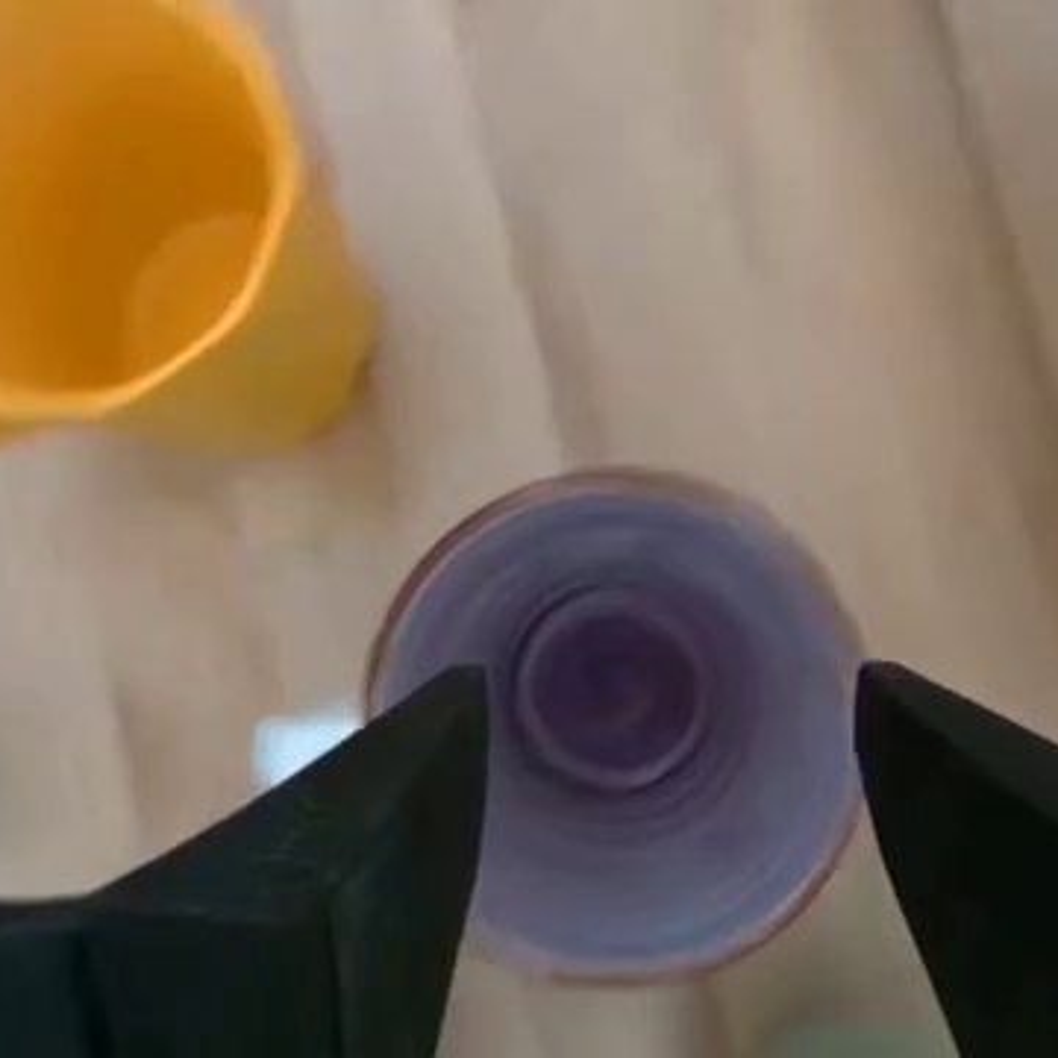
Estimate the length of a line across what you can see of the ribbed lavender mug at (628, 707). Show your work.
Real span: about 8.2 cm
Opposite edges: (529, 488), (740, 951)
Span in the image = sqrt((740 - 529)^2 + (951 - 488)^2) = 509 px
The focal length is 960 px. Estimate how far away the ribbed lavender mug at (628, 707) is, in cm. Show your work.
Distance = focal length * real span / span in the image = 960 * 8.2 / 509 = 15.5 cm
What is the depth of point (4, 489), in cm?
26.6
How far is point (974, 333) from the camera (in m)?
0.26
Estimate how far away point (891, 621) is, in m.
0.26
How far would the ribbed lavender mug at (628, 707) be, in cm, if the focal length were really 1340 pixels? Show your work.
Distance = focal length * real span / span in the image = 1340 * 8.2 / 509 = 21.6 cm
